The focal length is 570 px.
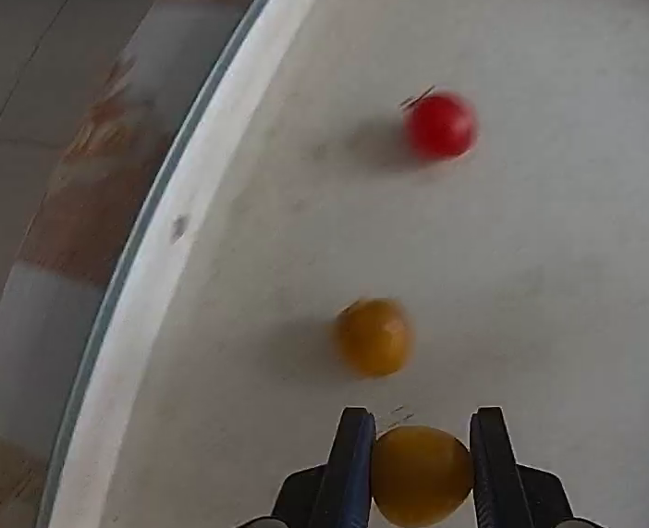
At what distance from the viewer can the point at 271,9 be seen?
188 mm

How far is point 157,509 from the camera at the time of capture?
159 mm

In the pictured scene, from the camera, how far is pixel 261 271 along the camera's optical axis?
17.9 centimetres

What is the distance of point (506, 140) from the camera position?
183 mm

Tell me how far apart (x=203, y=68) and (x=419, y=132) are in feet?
0.322

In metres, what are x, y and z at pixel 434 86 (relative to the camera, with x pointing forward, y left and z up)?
(0.195, -0.038, 0.064)

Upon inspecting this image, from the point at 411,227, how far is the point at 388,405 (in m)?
0.055

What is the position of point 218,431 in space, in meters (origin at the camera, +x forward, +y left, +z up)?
(0.164, 0.033, -0.049)

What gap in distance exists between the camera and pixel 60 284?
7.60 inches

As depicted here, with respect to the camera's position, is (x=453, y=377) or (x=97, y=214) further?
(x=97, y=214)

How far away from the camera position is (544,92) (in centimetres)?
18.9

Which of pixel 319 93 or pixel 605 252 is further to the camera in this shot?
pixel 319 93

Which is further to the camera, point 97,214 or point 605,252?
point 97,214

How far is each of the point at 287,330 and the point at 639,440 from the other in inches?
4.36

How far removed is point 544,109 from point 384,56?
0.204ft

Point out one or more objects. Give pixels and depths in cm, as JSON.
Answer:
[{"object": "yellow tomato", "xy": [420, 476], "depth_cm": 10.6}, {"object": "red tomato", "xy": [440, 123], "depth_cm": 16.8}, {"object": "white tray", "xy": [603, 294], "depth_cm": 16.0}]

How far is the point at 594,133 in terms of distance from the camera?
0.591ft

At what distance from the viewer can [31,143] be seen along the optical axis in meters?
0.962
